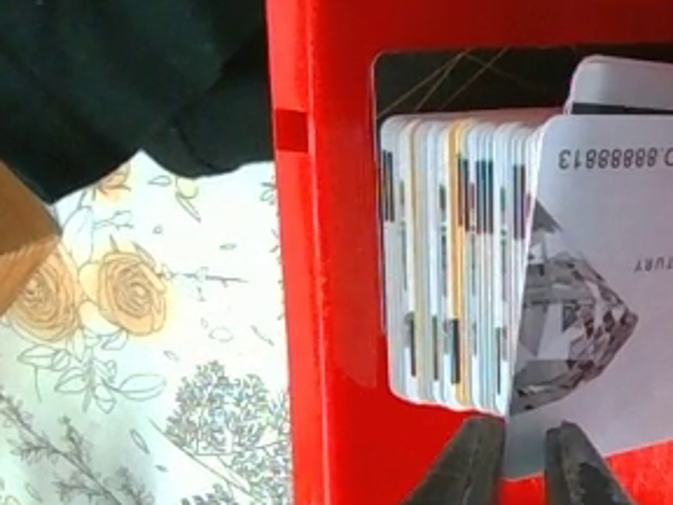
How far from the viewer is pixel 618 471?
0.791ft

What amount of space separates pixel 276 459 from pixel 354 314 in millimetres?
130

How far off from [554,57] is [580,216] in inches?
1.83

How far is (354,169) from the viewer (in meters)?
0.177

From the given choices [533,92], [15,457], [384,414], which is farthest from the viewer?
[15,457]

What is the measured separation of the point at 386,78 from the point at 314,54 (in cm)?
1.2

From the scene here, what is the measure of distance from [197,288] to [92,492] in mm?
98

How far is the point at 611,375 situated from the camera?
5.69 inches

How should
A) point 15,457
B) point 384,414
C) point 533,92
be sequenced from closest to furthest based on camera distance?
point 533,92 → point 384,414 → point 15,457

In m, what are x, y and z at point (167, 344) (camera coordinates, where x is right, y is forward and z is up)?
(-0.049, 0.317, -0.028)

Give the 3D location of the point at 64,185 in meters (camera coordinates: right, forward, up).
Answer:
(-0.061, 0.249, 0.015)

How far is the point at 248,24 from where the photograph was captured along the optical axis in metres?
0.234

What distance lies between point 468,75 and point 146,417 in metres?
0.199

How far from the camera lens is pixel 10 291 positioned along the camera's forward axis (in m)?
0.338

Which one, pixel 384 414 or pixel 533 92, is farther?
pixel 384 414

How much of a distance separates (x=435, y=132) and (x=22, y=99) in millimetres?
131

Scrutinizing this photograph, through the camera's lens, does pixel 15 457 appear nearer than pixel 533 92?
No

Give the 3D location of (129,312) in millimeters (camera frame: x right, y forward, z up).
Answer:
(-61, 322, -19)

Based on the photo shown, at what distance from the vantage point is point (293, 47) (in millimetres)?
169

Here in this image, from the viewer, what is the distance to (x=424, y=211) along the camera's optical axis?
0.158 meters

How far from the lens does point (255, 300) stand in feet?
0.960

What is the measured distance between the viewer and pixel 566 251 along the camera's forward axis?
0.135m
